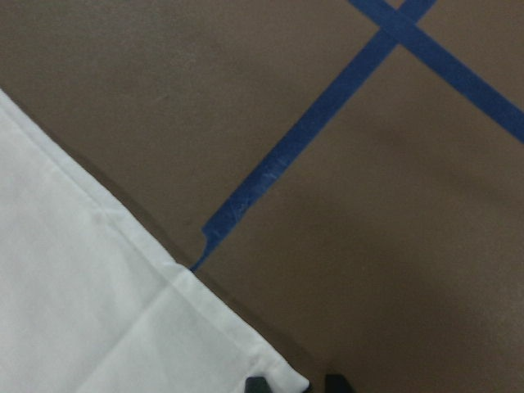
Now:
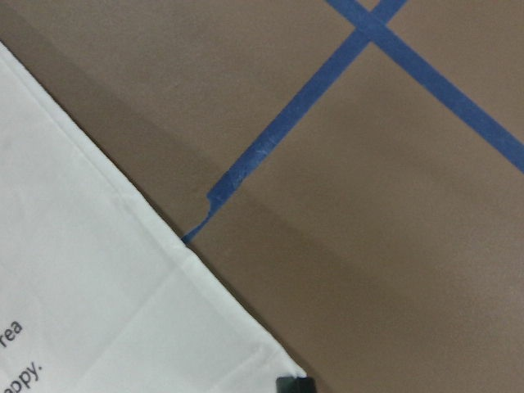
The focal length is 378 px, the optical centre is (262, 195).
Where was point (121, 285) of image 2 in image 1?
[95, 342]
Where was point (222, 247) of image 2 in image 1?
[221, 294]
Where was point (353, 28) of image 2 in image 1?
[377, 28]
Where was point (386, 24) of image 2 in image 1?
[417, 24]
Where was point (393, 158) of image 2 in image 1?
[430, 182]
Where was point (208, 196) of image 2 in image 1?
[204, 230]
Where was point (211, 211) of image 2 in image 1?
[207, 249]
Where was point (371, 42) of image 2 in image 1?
[399, 45]
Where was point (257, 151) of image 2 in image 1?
[264, 175]
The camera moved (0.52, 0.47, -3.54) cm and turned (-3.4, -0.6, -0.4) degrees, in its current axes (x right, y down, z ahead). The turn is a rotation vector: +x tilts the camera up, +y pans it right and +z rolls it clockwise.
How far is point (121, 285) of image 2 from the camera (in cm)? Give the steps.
Match in image 1: (95, 342)
Lens distortion: small
Corrected for the turn = (95, 342) rotated by (3.4, 0.6, 0.4) degrees = (102, 315)
Disparity in y = 315 − 285 = 30 px
Pixels from centre = 315 − 195 = 120 px
Depth = (focal length × move down − pixels from centre × move ahead) / disparity = (378 × 0.47 − 120 × (-3.54)) / 30 = (177.66 − (-424.8)) / 30 = 602.46 / 30 = 20.1 cm
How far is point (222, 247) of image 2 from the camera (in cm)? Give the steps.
Match in image 1: (221, 294)
Lens distortion: small
Corrected for the turn = (221, 294) rotated by (3.4, 0.6, 0.4) degrees = (225, 270)
Disparity in y = 270 − 247 = 23 px
Pixels from centre = 270 − 195 = 75 px
Depth = (focal length × move down − pixels from centre × move ahead) / disparity = (378 × 0.47 − 75 × (-3.54)) / 23 = (177.66 − (-265.5)) / 23 = 443.16 / 23 = 19.3 cm
